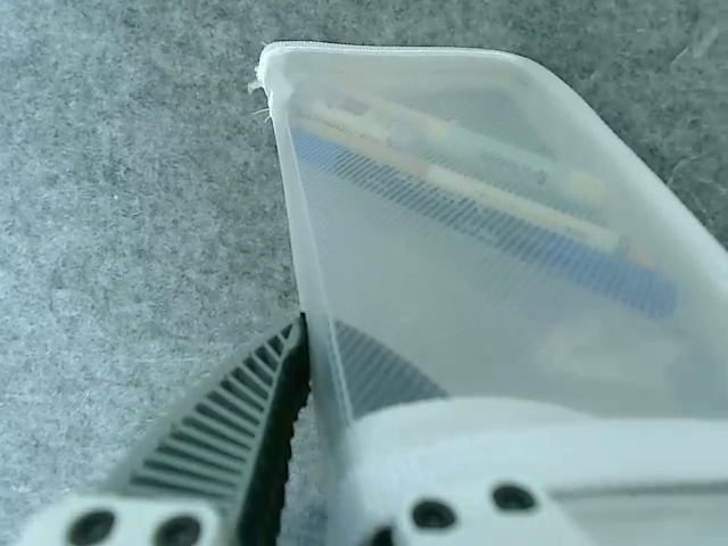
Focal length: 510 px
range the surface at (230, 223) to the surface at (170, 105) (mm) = 62
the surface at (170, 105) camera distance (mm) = 246
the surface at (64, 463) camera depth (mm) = 262
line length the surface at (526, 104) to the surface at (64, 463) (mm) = 277
